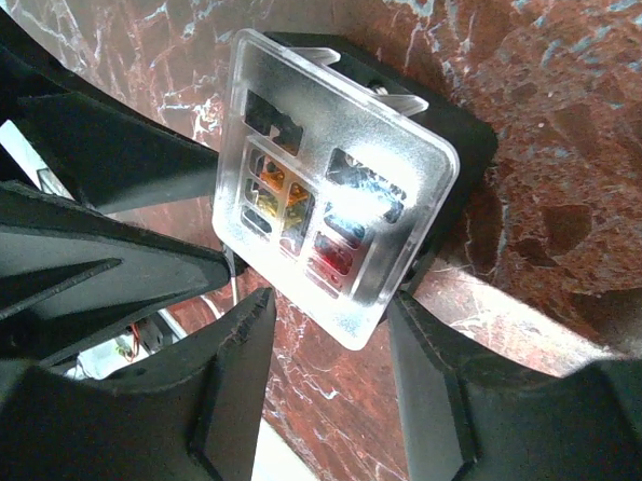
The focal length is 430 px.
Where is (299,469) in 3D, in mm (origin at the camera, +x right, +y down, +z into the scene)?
(-16, 168, 308)

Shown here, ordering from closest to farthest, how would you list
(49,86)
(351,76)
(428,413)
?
(428,413), (351,76), (49,86)

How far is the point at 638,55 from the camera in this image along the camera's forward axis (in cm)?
10.0

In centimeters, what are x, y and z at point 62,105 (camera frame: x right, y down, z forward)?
(-9.6, -5.0, 15.8)

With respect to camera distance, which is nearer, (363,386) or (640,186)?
(640,186)

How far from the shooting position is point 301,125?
0.132 meters

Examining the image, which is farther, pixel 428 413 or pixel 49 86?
pixel 49 86

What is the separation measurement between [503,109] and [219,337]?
0.344 feet

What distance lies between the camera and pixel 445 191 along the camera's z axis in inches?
4.28

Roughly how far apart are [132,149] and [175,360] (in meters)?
0.117

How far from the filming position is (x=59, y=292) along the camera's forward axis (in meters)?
0.135

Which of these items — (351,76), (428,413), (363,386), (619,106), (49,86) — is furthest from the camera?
(363,386)

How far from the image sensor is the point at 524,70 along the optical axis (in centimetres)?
12.0

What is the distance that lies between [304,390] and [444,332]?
0.184 meters

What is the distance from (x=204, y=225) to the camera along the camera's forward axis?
300 millimetres

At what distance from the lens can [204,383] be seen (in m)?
0.081

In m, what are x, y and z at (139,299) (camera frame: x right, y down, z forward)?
(-0.061, 0.020, 0.144)

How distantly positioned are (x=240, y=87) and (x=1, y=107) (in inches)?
3.61

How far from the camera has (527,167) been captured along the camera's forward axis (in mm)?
127

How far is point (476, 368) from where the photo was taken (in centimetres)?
7.7

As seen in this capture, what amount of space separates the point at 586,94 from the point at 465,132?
3.2 centimetres

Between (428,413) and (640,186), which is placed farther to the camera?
(640,186)

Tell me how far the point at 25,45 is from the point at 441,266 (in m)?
0.174
